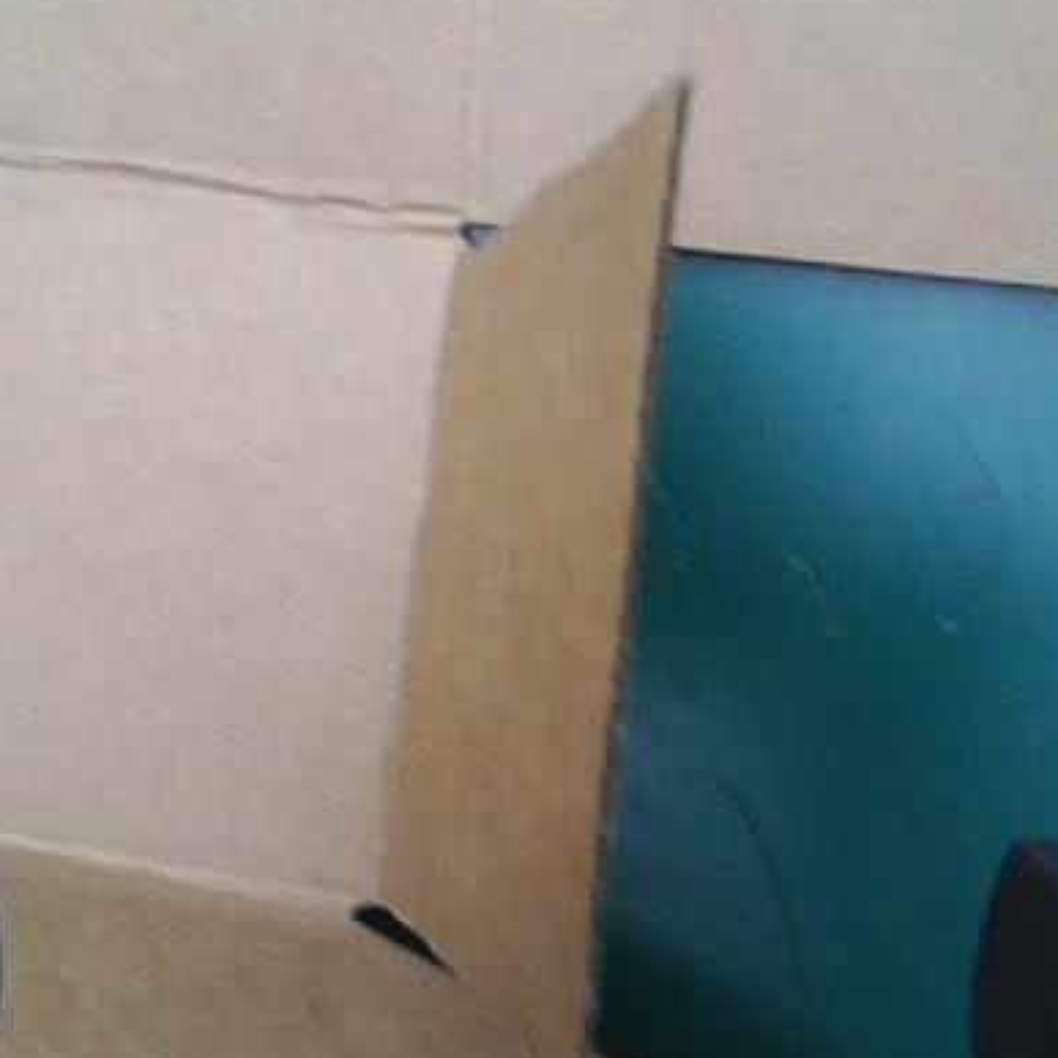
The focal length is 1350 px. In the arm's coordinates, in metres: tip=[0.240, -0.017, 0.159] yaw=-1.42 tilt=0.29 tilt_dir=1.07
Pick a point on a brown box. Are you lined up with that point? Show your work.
Brown box: pixel (15, 446)
Where the gripper would land: (605, 692)
Error right in the image ~ -0.094 m
Error up in the image ~ 0.033 m
Image right, in the arm's axes = (cos(yaw), sin(yaw)) = (cos(-1.42), sin(-1.42)) = (0.150, -0.989)
Image up, in the arm's axes = (-sin(yaw), cos(yaw)) = (0.989, 0.150)
Move = error right * image right + error up * image up = -0.094 * (0.150, -0.989) + 0.033 * (0.989, 0.150) = (0.019, 0.098) m
Target = tip + move = (0.240, -0.017) + (0.019, 0.098) = (0.259, 0.081) m
Distance to move = sqrt(0.019**2 + 0.098**2) = 0.100 m
Lined up (within 0.02 m)? 0.100 >= 0.02, so no
